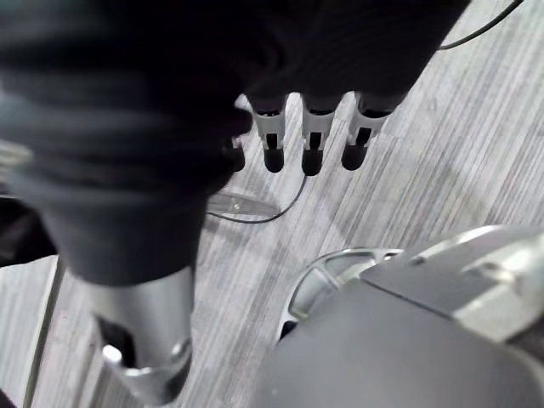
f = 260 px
the point at (512,157) z distance from camera: 51.3 centimetres.
the point at (76,330) distance from lens: 71.6 centimetres.
camera range gap the point at (256,379) over the point at (460,325): 48.9 centimetres.
